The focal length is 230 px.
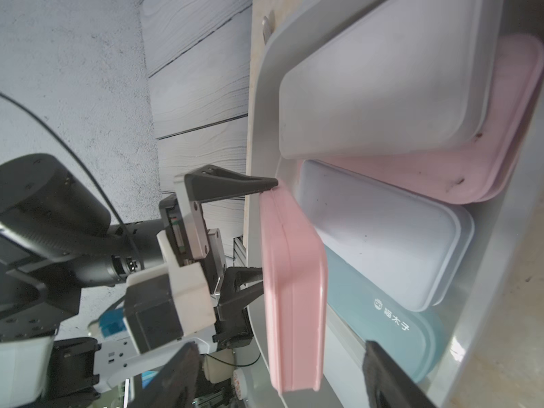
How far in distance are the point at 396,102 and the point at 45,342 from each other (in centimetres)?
41.0

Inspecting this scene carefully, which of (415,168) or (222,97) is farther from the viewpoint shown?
(222,97)

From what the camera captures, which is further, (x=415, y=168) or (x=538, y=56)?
(x=415, y=168)

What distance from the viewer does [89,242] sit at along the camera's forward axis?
18.7cm

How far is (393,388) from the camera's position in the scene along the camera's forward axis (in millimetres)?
65

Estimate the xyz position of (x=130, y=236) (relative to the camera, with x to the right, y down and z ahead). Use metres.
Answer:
(-0.123, 0.027, 0.204)

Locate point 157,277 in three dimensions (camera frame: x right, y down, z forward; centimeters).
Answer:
(-7.0, 4.3, 14.2)

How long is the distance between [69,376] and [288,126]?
442mm

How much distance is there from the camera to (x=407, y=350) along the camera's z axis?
201mm

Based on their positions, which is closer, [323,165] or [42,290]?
[42,290]

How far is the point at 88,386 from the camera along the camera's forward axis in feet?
1.08

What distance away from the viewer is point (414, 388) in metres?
0.06

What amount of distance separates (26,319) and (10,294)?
0.03m

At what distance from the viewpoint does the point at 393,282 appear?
0.658 ft

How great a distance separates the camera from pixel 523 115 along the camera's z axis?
0.420ft

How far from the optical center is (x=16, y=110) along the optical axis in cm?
49.2

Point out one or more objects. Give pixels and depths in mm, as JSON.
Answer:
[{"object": "case", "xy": [291, 282], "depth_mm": 110}, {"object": "box", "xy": [262, 105], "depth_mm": 343}]

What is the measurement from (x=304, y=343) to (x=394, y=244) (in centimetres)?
12.7
